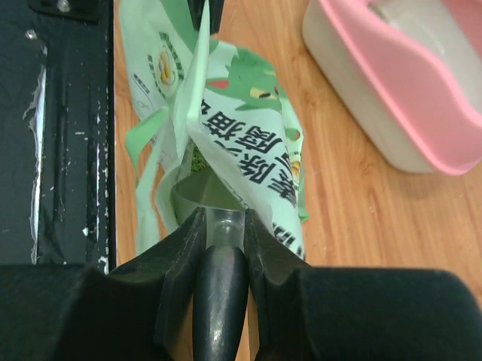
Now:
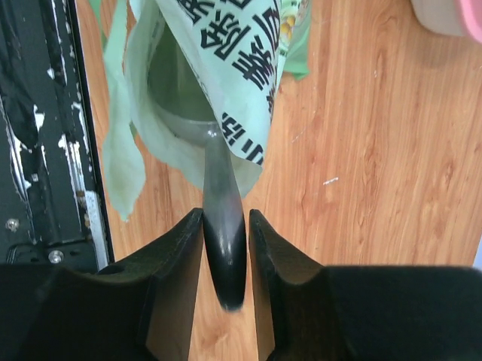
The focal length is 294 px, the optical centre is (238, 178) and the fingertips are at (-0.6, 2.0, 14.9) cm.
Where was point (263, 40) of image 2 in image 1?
[287, 173]
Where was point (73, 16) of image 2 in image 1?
[111, 185]
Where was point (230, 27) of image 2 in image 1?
[259, 163]
